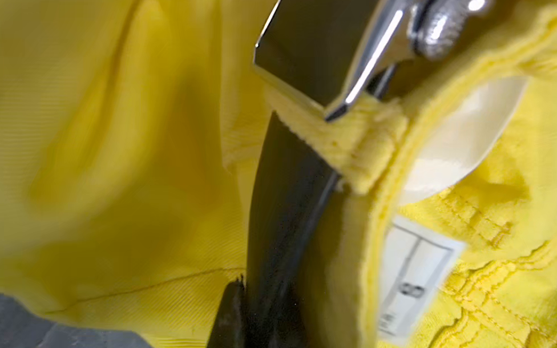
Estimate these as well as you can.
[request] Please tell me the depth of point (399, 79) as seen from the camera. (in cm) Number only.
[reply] 7.5
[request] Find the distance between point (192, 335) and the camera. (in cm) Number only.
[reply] 16.4
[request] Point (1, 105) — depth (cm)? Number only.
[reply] 12.6
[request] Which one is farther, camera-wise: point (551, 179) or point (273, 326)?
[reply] point (551, 179)
